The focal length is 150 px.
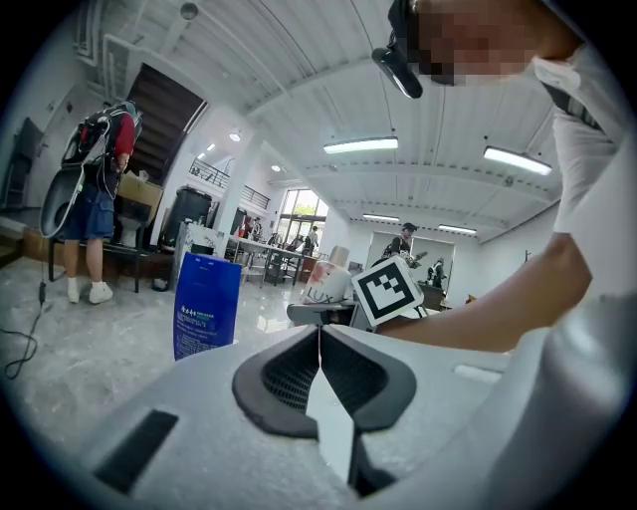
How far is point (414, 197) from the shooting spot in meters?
3.424

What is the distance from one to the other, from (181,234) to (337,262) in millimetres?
2069

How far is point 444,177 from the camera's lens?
6.907 feet

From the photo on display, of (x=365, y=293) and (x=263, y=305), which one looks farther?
(x=263, y=305)

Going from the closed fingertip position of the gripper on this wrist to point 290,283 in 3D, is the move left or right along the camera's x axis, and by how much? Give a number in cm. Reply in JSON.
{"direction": "left", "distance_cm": 73.8}

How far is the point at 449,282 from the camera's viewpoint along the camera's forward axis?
405.4 cm

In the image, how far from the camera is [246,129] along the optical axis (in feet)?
6.728

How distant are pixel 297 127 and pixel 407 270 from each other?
3.059 metres

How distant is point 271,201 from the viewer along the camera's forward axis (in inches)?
217.48

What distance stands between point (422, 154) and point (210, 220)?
3.874 meters

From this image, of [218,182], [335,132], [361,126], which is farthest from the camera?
[218,182]

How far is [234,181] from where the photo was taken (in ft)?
6.796

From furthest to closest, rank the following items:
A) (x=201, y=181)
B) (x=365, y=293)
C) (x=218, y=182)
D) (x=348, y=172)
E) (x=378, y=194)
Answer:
1. (x=218, y=182)
2. (x=201, y=181)
3. (x=378, y=194)
4. (x=348, y=172)
5. (x=365, y=293)

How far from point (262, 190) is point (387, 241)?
505.9cm

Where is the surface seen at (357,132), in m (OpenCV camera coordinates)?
(0.639, -1.957, 2.056)

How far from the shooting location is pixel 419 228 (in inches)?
183.55

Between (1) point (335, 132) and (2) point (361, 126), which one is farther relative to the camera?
(1) point (335, 132)

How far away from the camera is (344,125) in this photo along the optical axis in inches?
76.97

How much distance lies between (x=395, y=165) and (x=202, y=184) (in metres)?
7.882

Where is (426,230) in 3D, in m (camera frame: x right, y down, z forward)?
(3.723, -0.730, 4.538)

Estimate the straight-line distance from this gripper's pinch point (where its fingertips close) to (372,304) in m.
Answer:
0.085

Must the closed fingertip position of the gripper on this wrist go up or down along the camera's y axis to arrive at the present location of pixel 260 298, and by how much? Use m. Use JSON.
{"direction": "down", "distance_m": 0.668}

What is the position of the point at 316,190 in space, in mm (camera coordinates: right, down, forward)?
(-83, -1703, 4019)

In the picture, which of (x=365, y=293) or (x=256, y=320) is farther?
(x=256, y=320)

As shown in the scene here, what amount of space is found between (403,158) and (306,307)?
3.171m

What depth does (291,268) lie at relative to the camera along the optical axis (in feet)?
13.116

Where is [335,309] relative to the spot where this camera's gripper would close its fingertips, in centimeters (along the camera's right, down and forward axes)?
(1.5, 2.6, 8.9)
